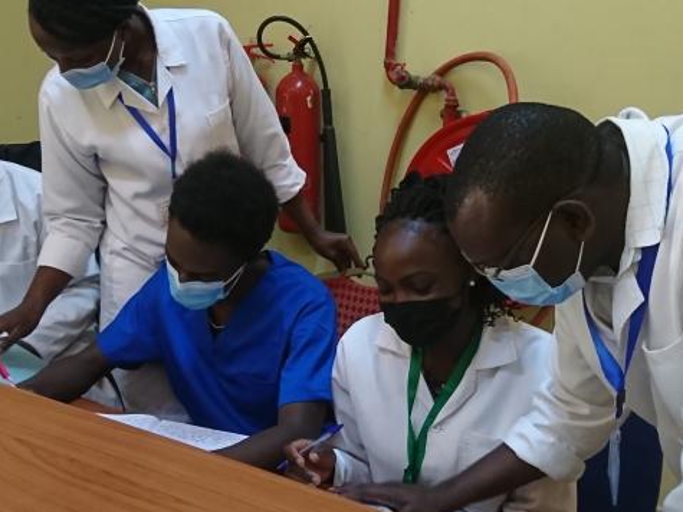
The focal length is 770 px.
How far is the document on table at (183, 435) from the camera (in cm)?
133.2
